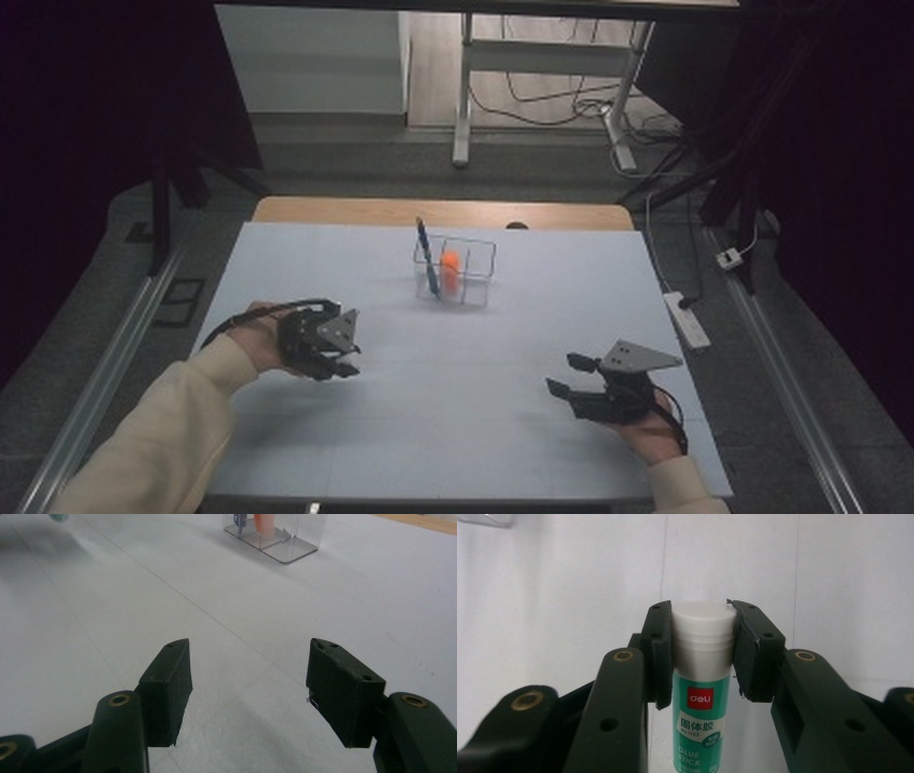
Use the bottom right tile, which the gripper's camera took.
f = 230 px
Prompt: Tell me the distance from the viewpoint to the point at column 602, row 694. Roughly is fine.
Response: roughly 6 centimetres

Prompt: Tell me the distance from the viewpoint to the point at column 499, row 641. Roughly is fine.
Response: roughly 18 centimetres

Prompt: Tell me the distance from the viewpoint to the point at column 706, row 588. Roughly is fine.
Response: roughly 16 centimetres

